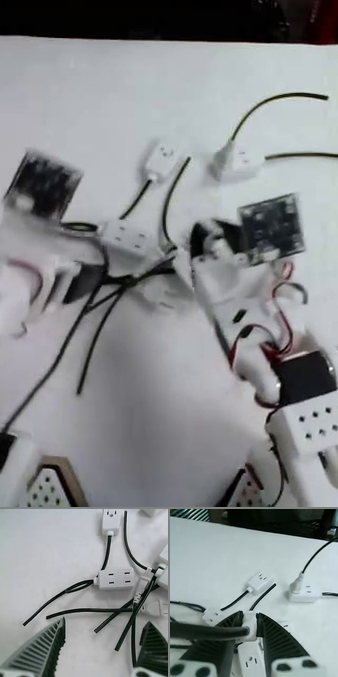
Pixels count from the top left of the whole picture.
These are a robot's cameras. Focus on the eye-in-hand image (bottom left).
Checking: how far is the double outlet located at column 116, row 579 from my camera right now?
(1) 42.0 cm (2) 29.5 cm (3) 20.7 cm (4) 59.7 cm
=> (3) 20.7 cm
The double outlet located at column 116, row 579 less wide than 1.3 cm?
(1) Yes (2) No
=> (2) No
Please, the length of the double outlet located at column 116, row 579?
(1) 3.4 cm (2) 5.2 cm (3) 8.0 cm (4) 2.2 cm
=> (2) 5.2 cm
